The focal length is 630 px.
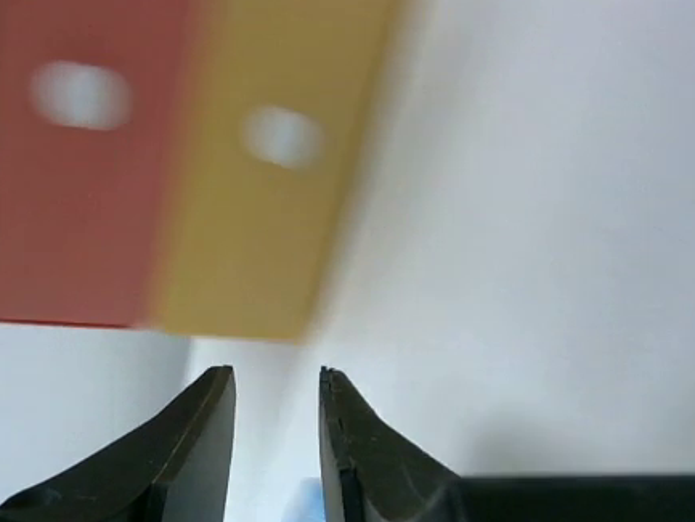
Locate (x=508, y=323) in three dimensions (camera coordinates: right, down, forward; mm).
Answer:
(42, 17, 167)

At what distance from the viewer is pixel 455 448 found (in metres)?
0.180

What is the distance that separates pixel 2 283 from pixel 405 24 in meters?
0.179

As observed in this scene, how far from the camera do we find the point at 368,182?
255 mm

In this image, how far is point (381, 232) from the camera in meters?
0.238

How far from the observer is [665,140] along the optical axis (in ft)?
0.432

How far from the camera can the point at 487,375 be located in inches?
6.76

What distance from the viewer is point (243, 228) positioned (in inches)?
9.82

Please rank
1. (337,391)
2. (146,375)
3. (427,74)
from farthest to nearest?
(146,375) → (427,74) → (337,391)

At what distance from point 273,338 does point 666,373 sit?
189 millimetres

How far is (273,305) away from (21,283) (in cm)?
10.3

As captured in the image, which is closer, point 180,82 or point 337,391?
point 337,391

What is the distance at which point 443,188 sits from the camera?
0.204 meters

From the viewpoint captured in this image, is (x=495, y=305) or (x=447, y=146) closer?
(x=495, y=305)

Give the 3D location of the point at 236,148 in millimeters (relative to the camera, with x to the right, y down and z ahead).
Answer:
(-41, -42, 235)

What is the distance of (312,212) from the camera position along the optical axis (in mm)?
257

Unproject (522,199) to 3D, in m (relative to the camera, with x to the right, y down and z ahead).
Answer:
(0.045, -0.016, 0.168)

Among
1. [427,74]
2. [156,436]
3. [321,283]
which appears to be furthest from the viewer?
[321,283]

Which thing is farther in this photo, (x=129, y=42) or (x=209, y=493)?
(x=129, y=42)

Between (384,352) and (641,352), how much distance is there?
4.19 inches

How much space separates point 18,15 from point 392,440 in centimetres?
16.5

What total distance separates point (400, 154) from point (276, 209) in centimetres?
5.3

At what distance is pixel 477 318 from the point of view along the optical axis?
0.589ft
